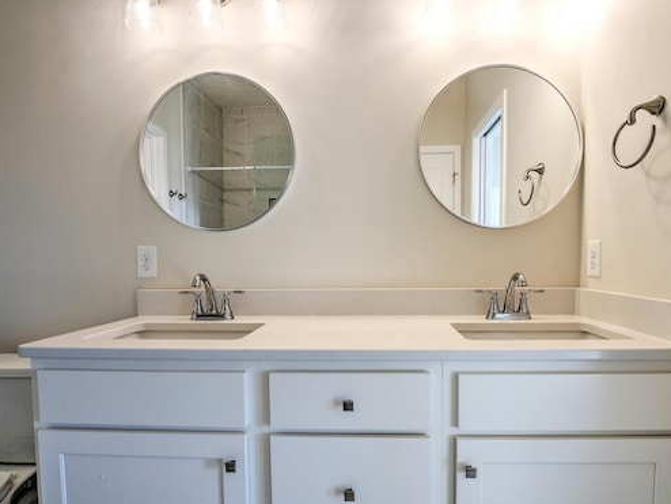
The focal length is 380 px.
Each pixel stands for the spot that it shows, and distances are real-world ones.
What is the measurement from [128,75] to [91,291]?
32.8 inches

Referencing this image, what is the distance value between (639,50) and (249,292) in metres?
1.43

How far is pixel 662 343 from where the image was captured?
2.80 ft

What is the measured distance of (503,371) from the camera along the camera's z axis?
2.77 ft

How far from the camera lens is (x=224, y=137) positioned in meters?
1.48

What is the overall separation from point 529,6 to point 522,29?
0.08 meters

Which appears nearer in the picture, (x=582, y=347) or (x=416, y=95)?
(x=582, y=347)

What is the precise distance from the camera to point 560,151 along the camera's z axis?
1330 mm

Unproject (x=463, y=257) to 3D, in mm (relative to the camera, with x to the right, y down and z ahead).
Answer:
(482, 23, 1373)

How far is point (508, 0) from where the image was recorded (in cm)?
134

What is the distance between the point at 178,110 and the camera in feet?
4.90

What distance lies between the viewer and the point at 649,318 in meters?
0.93

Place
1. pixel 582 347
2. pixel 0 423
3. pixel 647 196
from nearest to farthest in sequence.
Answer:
1. pixel 582 347
2. pixel 647 196
3. pixel 0 423

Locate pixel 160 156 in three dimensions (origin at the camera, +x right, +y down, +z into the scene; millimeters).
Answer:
(-653, -355, 1497)

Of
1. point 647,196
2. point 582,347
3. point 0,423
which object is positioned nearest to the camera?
point 582,347

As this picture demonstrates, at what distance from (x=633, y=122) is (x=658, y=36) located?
0.22 meters

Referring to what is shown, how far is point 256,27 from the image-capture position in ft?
4.80

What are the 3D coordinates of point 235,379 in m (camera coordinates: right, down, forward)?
(-0.24, 0.31, 0.91)

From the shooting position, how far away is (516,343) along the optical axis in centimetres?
90

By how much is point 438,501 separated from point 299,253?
91cm

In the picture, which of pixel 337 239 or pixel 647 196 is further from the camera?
pixel 337 239

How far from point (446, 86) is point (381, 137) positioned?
29cm

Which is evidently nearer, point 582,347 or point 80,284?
point 582,347
